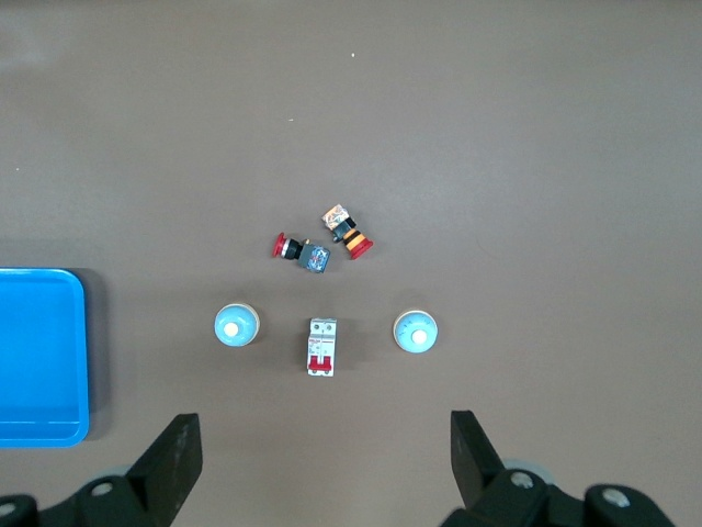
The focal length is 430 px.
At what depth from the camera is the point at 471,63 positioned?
23.91 inches

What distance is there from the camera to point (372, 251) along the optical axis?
63.0 centimetres

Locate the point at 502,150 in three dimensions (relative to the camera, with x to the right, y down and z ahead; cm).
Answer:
(21.8, -16.7, 61.8)

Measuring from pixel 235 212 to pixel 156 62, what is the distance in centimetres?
24.1

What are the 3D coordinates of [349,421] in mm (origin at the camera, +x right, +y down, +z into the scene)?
(-6, 239, 651)

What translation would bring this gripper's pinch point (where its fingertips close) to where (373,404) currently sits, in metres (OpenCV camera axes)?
(0.041, 0.153, 0.485)

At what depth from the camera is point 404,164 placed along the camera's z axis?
0.619 metres

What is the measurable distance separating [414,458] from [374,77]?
57.5 cm

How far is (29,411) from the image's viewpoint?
641mm

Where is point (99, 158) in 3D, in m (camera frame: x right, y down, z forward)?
(-0.371, -0.155, 0.614)

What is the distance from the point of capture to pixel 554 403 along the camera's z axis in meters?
0.650

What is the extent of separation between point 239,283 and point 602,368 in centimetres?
56.7

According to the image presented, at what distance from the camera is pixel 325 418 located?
65.0 cm

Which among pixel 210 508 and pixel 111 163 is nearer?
pixel 111 163

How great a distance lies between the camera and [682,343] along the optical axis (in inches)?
25.33

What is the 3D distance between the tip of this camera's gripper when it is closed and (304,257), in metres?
0.446

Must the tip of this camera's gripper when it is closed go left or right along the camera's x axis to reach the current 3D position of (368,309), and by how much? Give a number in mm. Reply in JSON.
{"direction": "right", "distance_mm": 33}

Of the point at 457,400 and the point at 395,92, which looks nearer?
the point at 395,92

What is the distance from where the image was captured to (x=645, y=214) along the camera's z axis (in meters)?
0.627

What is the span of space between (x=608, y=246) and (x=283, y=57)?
0.552 meters

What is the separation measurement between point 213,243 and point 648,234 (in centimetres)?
64.9

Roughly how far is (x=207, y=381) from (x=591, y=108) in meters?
0.700

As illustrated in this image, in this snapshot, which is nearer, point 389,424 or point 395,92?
point 395,92

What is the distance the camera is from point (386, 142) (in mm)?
616

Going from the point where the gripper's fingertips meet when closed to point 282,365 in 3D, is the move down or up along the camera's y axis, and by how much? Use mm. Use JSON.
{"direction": "down", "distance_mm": 91}
